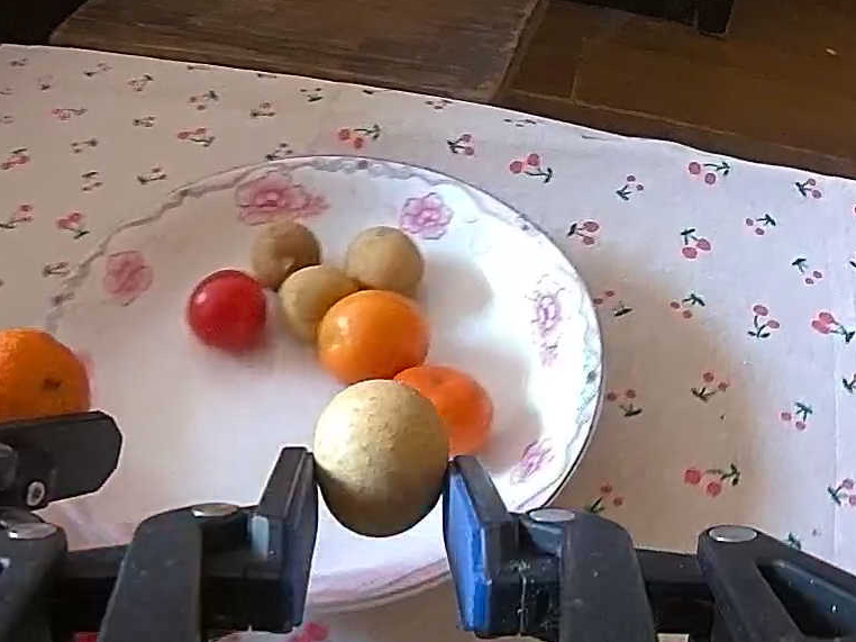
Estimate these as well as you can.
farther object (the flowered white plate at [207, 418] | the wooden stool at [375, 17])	The wooden stool
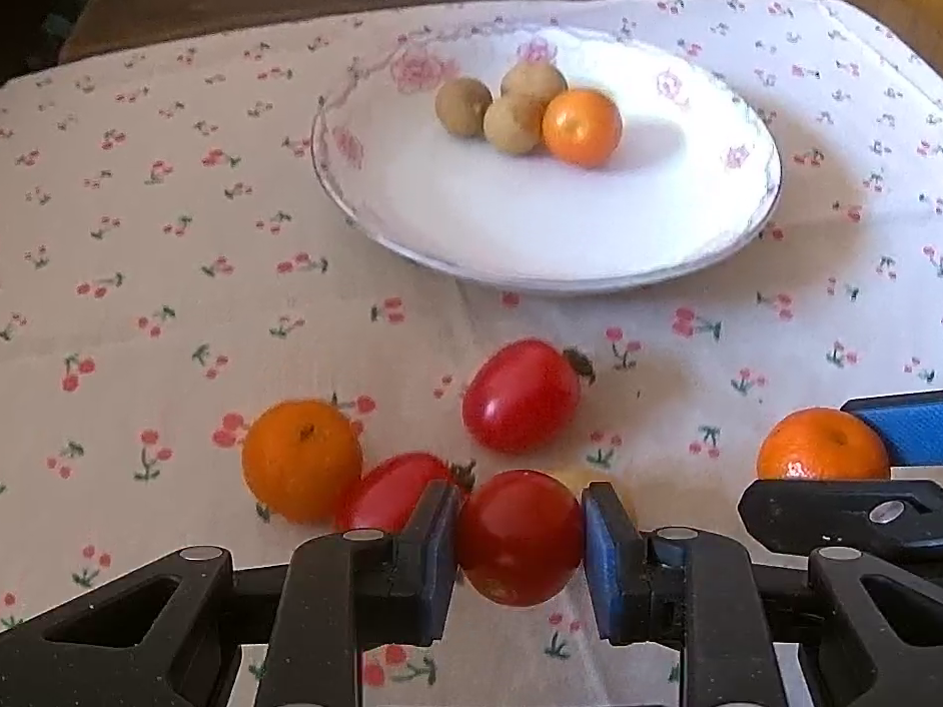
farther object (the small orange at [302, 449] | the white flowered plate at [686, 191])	The white flowered plate
